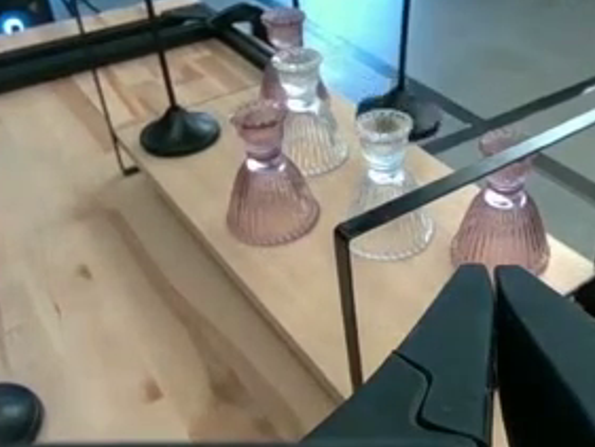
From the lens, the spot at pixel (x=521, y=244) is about 0.439 m away.
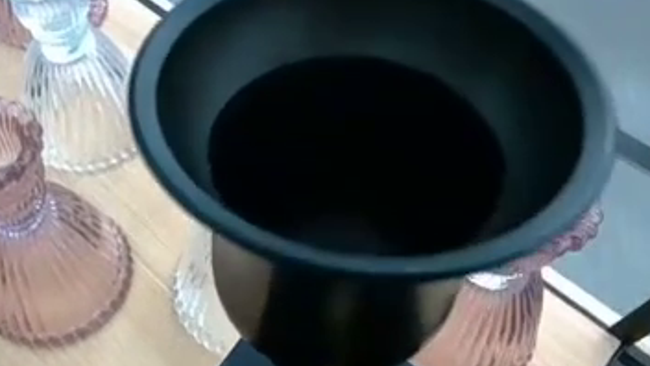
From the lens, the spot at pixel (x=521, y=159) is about 0.074 m away.
